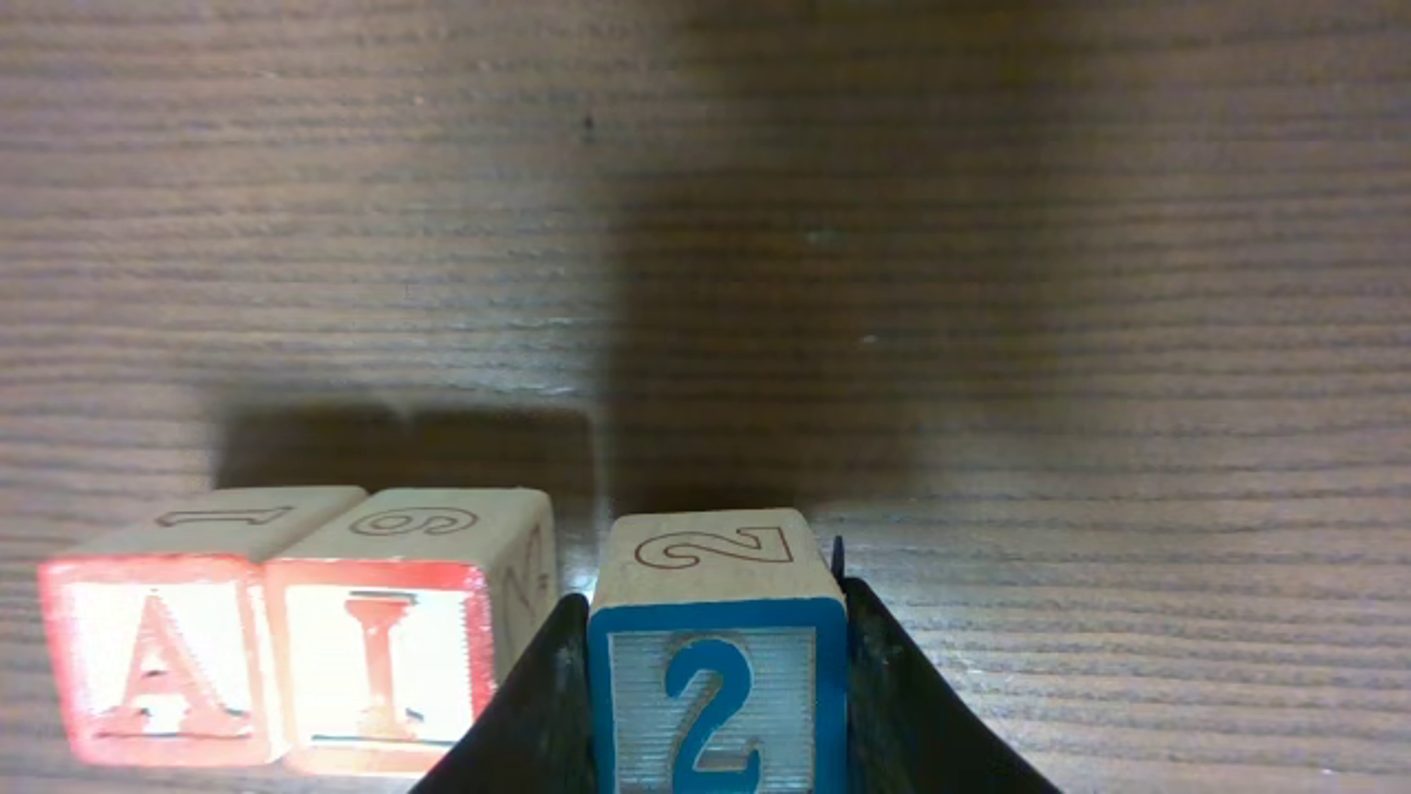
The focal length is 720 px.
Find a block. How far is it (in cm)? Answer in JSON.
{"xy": [717, 618], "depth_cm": 7.8}
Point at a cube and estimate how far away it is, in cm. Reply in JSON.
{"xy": [413, 592], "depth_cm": 9.0}
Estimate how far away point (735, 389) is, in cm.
11.3
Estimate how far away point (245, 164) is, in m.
0.112
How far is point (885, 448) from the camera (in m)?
0.113
